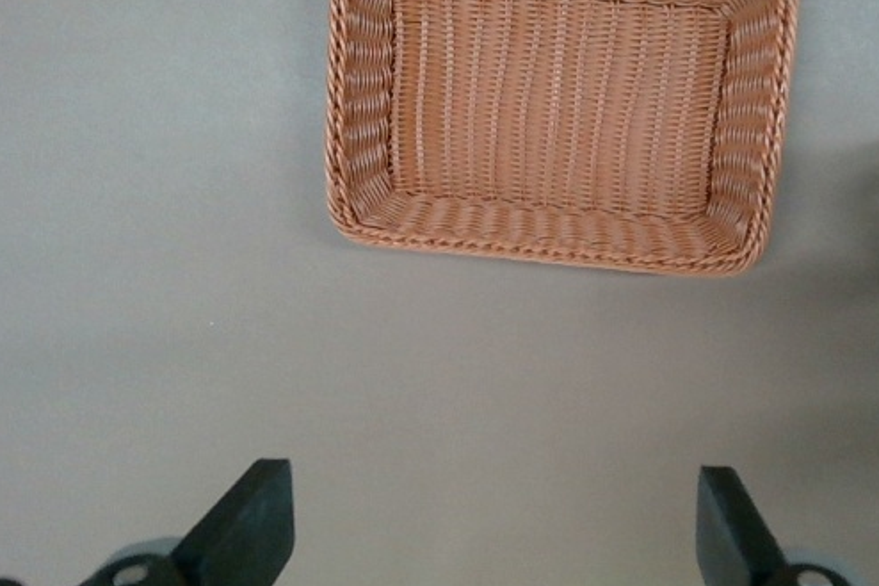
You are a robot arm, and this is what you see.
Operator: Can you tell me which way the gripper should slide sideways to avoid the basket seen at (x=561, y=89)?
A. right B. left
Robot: B
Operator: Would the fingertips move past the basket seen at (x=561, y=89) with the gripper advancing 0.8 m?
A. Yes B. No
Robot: A
